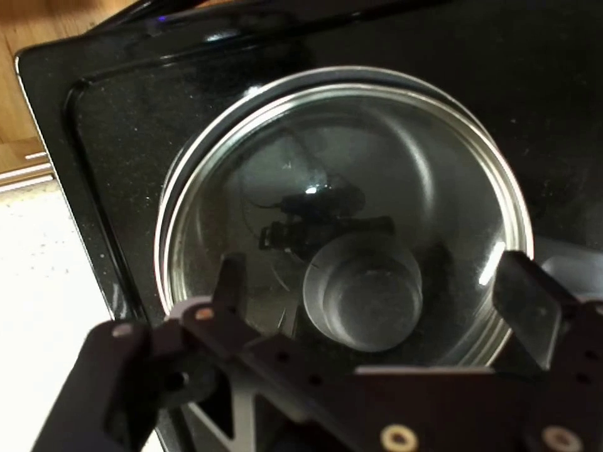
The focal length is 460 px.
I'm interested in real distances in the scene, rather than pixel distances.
> The point at (x=401, y=182) is how far from the point at (x=272, y=178)?
Roughly 8.6 cm.
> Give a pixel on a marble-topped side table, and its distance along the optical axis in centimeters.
I don't see a marble-topped side table.
> Can you tell how far the lid near (x=461, y=156) is from the camera?
Approximately 26.0 cm.
